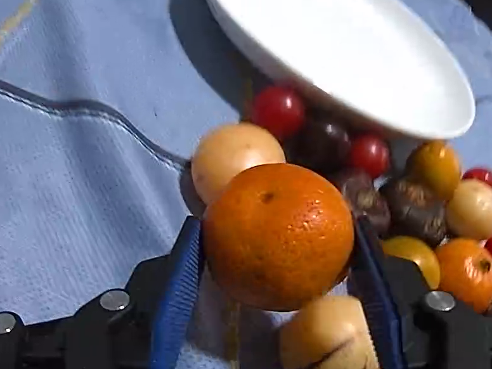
<question>Does sliding the orange at column 279, row 223 across to the white plate at column 318, row 26 bring it closer to the camera or take it farther from the camera?</question>
<answer>farther</answer>
<question>The orange at column 279, row 223 is the goal: which vertical direction on screen gets the white plate at column 318, row 26 there?</question>
<answer>down</answer>
<question>Is the orange at column 279, row 223 too wide to grasp if the fingers open to 80 mm? (yes/no)</question>
<answer>No</answer>
